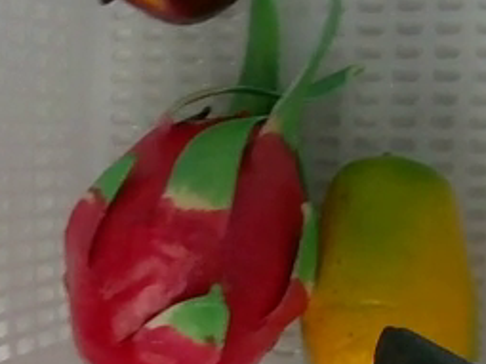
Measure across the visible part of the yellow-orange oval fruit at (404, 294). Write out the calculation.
Physical size ≈ 6.2 cm
Endpoints: (304, 315), (474, 281)
Size in pixels = √((474 − 304)² + (315 − 281)²) = 173 px
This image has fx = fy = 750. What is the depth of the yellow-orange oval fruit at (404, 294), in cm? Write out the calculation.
Depth = focal length × physical size / size in pixels = 750 × 6.2 / 173 = 26.9 cm
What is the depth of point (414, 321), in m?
0.26
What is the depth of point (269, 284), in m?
0.26
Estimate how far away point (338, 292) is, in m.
0.27
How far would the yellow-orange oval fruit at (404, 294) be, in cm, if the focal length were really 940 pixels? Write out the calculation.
Depth = focal length × physical size / size in pixels = 940 × 6.2 / 173 = 33.7 cm
